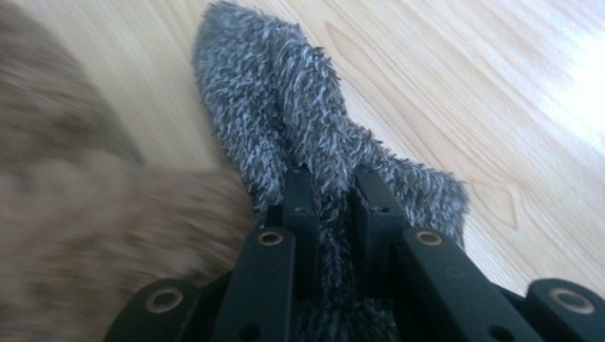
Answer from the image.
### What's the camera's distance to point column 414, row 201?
around 5.0 in

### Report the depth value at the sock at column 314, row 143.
around 4.3 in

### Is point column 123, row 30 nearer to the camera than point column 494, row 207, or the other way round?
point column 494, row 207

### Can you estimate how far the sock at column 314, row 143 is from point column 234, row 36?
around 3.1 in

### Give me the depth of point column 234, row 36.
around 5.9 in

